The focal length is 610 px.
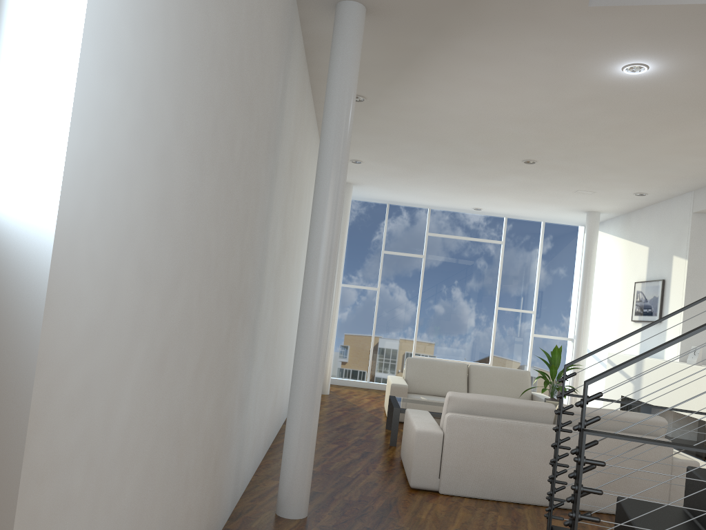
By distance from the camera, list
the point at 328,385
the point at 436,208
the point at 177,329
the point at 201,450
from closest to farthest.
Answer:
1. the point at 177,329
2. the point at 201,450
3. the point at 328,385
4. the point at 436,208

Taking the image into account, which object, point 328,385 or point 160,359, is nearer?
point 160,359

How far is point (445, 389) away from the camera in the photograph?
6045 millimetres

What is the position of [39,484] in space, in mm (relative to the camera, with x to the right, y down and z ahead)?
(-455, 294, 887)

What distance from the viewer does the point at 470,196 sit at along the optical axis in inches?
273

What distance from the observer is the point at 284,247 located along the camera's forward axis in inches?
142

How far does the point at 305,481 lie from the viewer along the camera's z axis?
2.78m

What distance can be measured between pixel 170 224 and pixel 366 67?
2.58 metres

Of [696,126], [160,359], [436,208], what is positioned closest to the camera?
[160,359]

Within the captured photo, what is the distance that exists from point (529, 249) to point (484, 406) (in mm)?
4909

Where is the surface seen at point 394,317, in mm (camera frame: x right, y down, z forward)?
(533, 469, 7945)

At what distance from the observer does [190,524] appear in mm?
1926

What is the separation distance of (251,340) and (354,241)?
531 centimetres

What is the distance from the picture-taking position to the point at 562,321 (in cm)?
797

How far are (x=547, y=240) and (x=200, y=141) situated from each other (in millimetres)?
7122

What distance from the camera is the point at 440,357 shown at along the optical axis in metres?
7.93

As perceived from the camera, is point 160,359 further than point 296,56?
No

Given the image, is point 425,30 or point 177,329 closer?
point 177,329

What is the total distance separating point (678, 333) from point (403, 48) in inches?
154

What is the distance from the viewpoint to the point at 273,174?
283 cm

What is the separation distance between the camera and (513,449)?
11.2ft

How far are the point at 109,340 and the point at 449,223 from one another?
23.6ft

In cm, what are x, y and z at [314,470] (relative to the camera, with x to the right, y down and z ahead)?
(-23, 112, 360)
